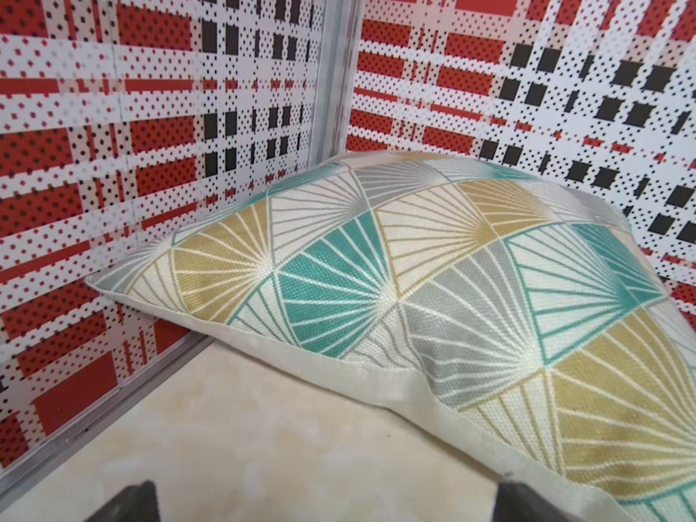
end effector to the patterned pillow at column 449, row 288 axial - 0.115 m.
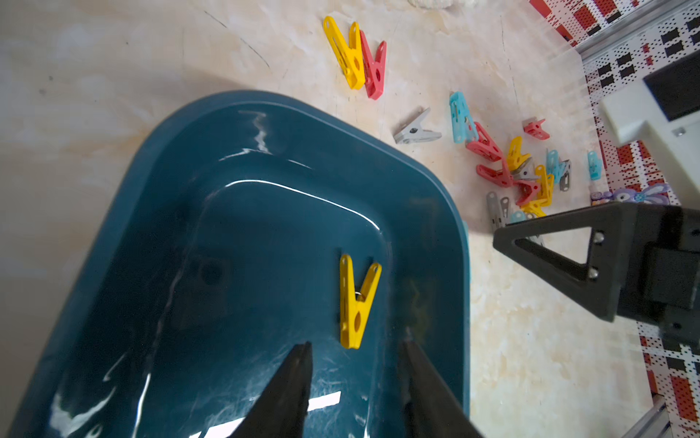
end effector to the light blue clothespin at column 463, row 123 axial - 0.219 m.
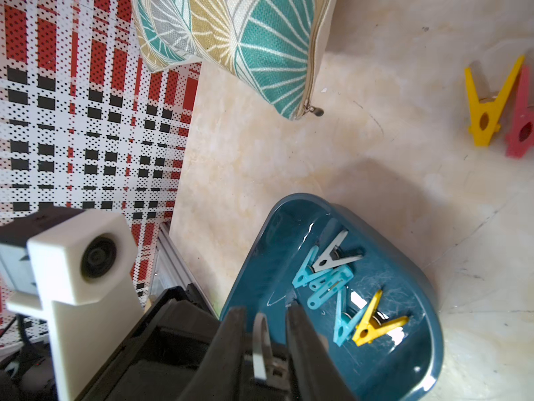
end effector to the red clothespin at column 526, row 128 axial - 0.087 m.
